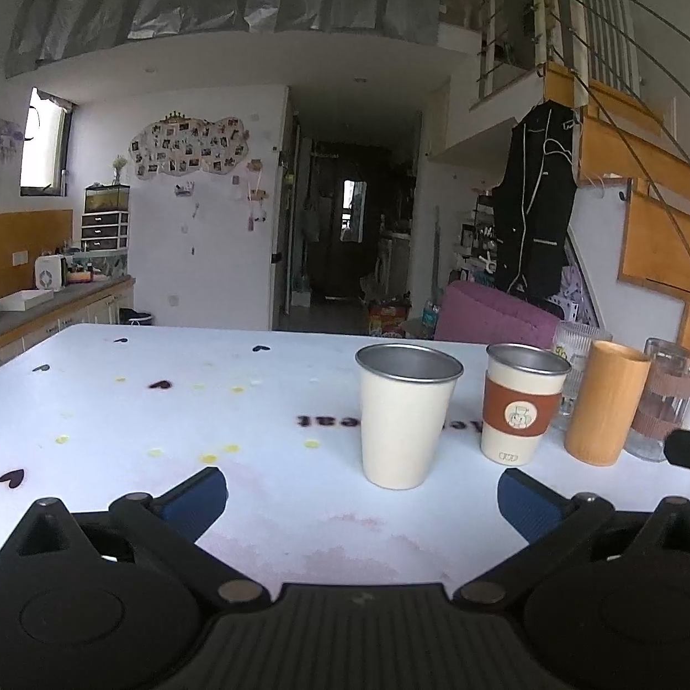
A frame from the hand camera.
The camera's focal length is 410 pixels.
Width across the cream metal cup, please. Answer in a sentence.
The breadth of the cream metal cup is about 6.5 cm.
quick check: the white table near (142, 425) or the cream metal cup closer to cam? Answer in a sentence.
In the comparison between the white table and the cream metal cup, the closer to the camera is the cream metal cup.
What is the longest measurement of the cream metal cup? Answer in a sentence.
The length of the cream metal cup is about 11.7 cm.
